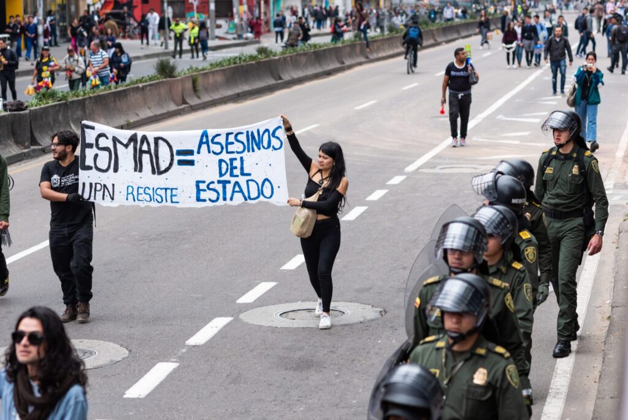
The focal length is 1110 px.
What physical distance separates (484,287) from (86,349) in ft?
16.9

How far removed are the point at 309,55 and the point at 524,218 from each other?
2996cm

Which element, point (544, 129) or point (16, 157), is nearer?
point (544, 129)

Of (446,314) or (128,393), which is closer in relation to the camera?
(446,314)

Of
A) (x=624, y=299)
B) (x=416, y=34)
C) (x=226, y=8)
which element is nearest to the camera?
(x=624, y=299)

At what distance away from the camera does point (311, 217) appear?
31.3 ft

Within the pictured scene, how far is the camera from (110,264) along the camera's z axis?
39.7ft

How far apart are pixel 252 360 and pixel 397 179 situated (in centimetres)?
892

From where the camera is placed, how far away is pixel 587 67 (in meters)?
19.2

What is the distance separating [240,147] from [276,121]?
0.48 meters

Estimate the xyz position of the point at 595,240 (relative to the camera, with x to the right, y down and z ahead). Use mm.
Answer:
(2171, 234, 8578)

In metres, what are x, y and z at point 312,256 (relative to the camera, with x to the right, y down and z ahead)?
(-0.01, 0.41, 9.78)

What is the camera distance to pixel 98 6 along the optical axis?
5456 centimetres

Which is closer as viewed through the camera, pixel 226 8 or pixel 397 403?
pixel 397 403

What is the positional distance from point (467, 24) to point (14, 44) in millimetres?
29169

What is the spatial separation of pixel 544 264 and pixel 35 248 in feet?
22.7

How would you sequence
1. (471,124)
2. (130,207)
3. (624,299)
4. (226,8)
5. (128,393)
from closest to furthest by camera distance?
(128,393) < (624,299) < (130,207) < (471,124) < (226,8)

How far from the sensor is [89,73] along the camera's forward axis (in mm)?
28734

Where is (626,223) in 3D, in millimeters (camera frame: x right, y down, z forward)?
(3566, 150, 12680)

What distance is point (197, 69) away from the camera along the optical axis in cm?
2953

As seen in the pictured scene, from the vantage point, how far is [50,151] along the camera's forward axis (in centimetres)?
2061

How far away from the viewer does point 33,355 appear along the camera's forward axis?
4.57 meters

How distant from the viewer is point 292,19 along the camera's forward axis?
69.2 m
